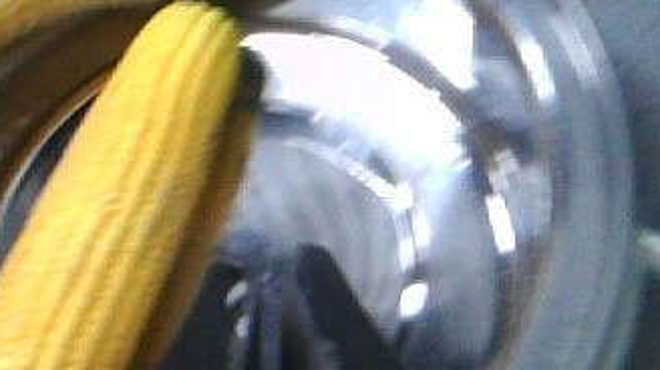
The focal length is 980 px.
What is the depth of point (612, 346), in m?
0.24
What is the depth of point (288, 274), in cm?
10.7
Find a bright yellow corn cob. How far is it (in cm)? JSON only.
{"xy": [55, 336], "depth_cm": 29.5}
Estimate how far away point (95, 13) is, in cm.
37.1
